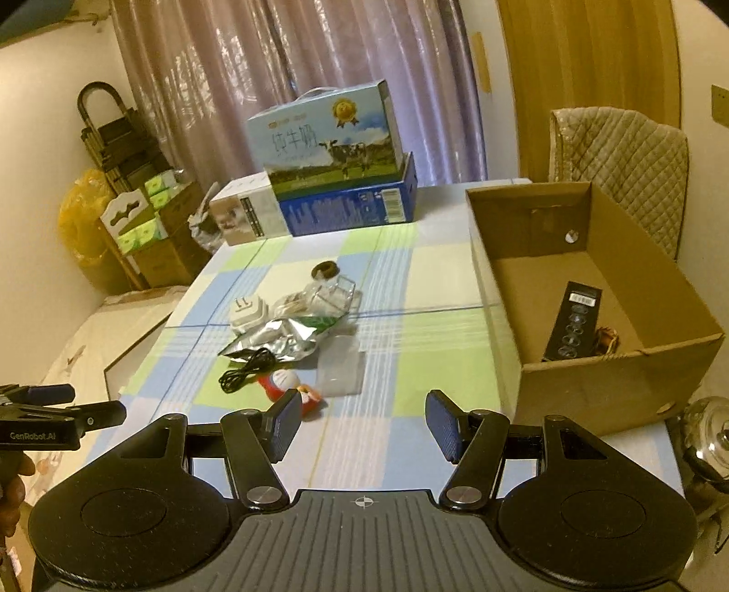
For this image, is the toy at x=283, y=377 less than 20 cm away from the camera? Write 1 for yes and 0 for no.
0
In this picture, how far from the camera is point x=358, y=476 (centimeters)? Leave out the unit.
32
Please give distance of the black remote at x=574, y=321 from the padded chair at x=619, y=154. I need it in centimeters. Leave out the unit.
62
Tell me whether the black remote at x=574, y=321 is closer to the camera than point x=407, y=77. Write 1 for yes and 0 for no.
1
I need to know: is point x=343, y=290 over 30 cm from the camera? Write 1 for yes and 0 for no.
1
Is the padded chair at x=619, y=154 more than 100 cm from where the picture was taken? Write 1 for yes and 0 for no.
0
